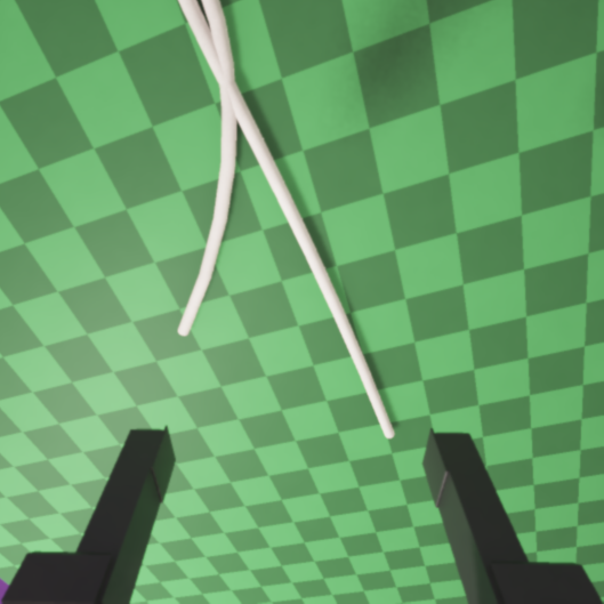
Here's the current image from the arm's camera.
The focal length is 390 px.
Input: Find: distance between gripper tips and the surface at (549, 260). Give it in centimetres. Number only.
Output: 16.8
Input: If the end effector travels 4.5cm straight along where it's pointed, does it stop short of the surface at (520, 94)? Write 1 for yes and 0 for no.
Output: 1
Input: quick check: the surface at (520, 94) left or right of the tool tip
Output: right
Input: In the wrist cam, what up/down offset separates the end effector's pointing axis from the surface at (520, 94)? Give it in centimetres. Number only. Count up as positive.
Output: 10.0
